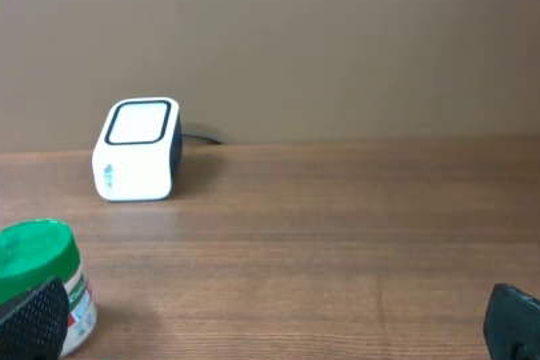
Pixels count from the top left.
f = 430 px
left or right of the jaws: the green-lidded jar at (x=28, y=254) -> left
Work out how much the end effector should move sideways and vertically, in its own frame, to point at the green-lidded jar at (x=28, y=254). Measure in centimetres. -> left: 16.8 and down: 11.5
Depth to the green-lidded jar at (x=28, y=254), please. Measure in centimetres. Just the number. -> 28.9
